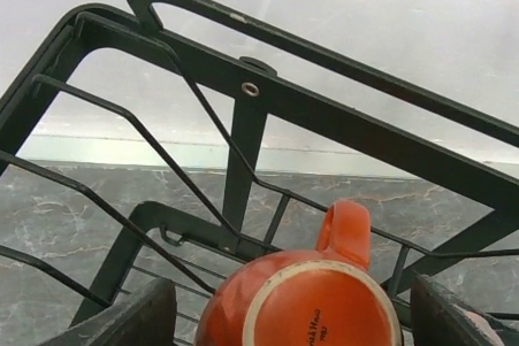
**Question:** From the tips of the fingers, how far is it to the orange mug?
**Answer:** About 1.4 inches.

